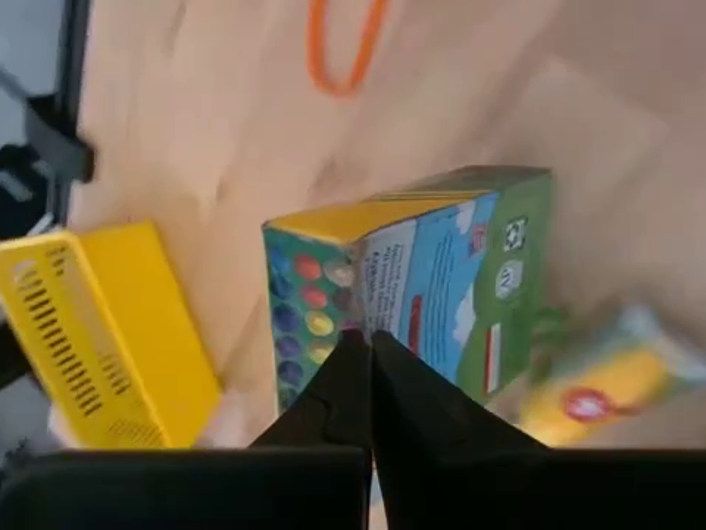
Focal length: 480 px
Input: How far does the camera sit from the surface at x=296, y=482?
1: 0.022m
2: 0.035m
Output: 2
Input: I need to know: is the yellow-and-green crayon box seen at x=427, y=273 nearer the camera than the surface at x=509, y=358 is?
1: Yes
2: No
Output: 1
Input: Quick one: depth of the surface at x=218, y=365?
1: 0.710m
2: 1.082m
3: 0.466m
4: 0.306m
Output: 4
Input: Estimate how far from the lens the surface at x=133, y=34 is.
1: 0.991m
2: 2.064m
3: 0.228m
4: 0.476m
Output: 3
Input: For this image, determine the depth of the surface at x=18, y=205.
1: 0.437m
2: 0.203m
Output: 1
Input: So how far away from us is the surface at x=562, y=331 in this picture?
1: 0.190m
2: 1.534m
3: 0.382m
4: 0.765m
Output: 1
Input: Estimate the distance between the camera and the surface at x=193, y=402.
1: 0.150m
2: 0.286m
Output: 2
